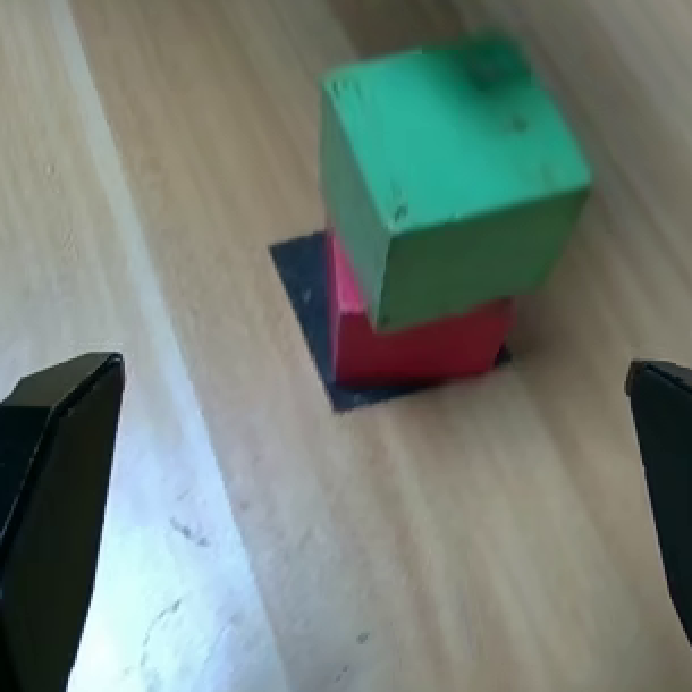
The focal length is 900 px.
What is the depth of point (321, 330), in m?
0.247
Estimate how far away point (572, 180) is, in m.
0.172
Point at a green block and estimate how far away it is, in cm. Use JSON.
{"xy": [457, 175], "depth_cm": 17.2}
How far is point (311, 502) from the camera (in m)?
0.225
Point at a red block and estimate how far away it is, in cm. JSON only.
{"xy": [457, 346], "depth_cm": 22.4}
